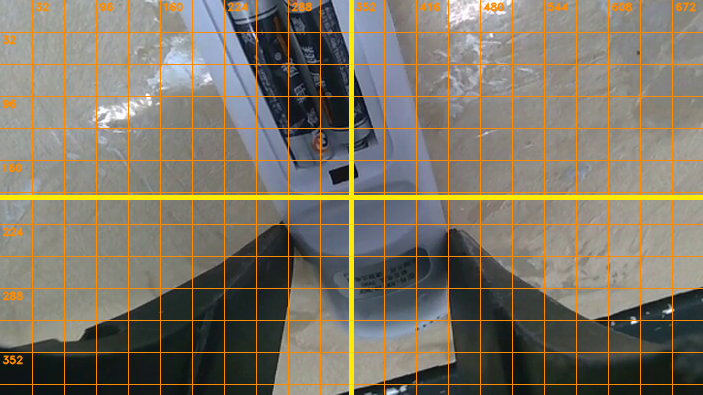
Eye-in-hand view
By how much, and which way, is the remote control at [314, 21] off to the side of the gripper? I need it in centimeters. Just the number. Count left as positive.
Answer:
+0.9
